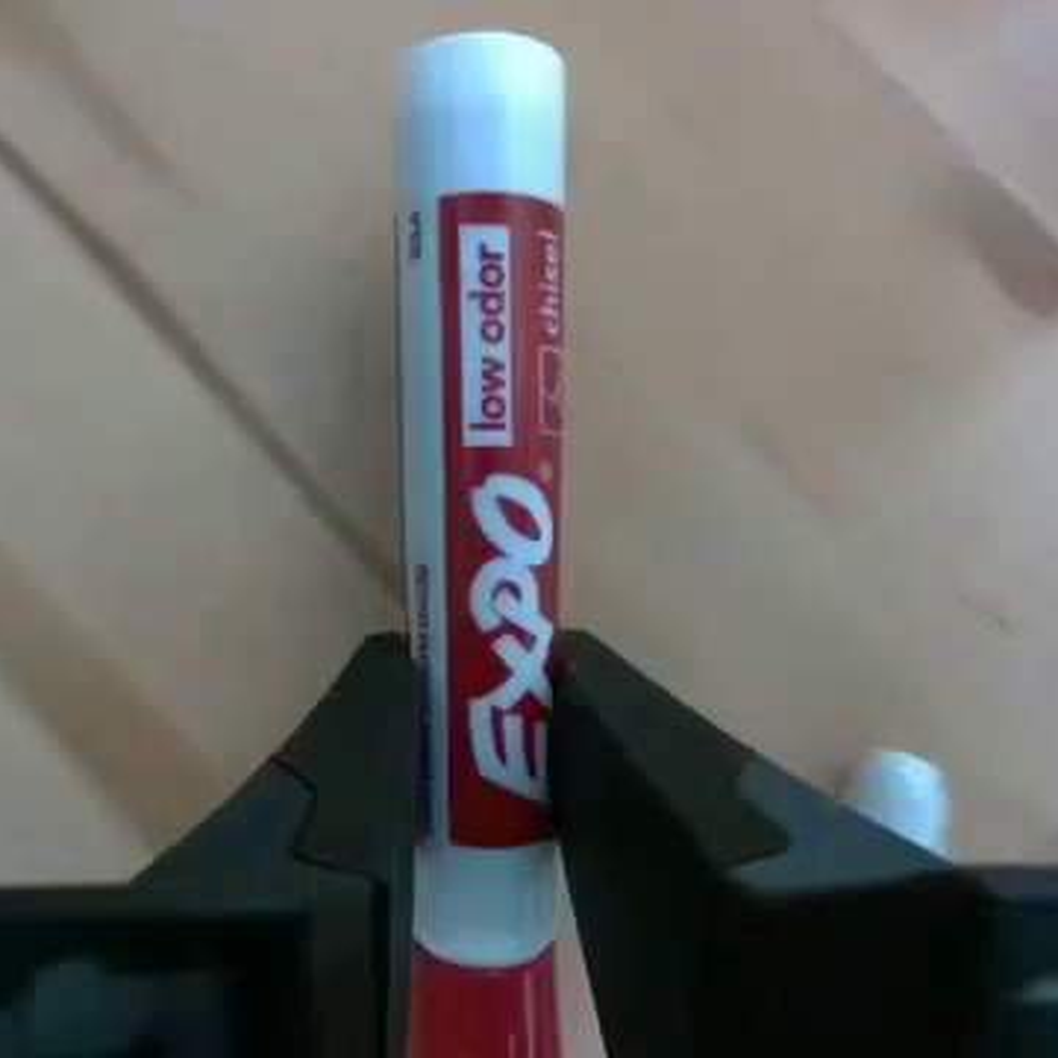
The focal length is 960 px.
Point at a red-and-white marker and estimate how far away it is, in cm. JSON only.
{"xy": [480, 77], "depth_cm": 9.0}
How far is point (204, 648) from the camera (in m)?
0.118
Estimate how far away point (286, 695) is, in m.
0.117
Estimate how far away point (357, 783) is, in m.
0.072
